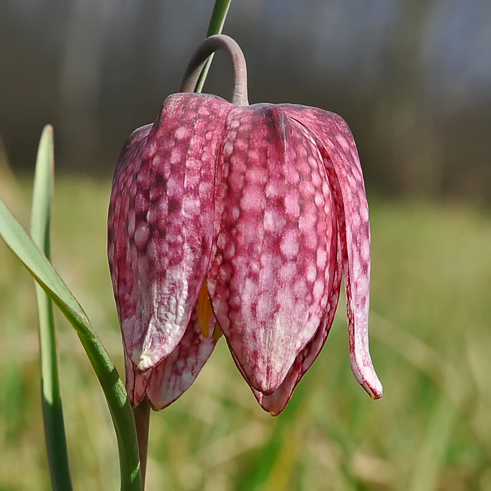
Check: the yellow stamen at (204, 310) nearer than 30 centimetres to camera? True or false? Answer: true
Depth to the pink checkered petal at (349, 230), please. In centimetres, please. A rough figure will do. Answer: 13
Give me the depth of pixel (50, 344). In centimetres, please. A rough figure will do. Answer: 15
